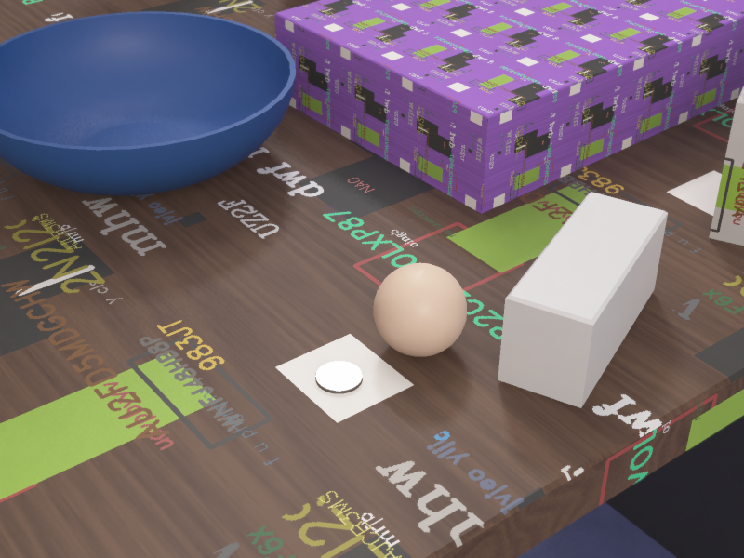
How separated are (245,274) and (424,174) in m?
0.126

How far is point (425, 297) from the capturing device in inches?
18.67

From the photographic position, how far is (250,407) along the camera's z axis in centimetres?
47.0

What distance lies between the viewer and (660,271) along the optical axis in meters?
0.556

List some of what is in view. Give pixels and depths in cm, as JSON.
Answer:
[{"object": "block", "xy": [580, 298], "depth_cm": 45.9}, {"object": "coin", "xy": [338, 377], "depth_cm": 48.4}]

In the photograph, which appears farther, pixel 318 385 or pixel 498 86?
pixel 498 86

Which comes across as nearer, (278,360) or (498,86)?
(278,360)

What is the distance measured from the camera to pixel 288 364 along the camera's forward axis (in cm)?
49.4

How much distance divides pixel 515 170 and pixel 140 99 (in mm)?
233

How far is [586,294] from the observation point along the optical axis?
461 millimetres

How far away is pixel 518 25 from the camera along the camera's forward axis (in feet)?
2.180

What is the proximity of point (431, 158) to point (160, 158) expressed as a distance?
145 mm

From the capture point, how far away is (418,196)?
0.612m

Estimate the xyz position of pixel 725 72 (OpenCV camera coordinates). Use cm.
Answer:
(21.2, -12.4, 69.4)

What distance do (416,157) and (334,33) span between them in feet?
0.296

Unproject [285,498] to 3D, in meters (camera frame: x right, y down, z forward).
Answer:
(-0.032, 0.081, 0.428)

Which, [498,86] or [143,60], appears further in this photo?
[143,60]

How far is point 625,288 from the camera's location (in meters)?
0.481
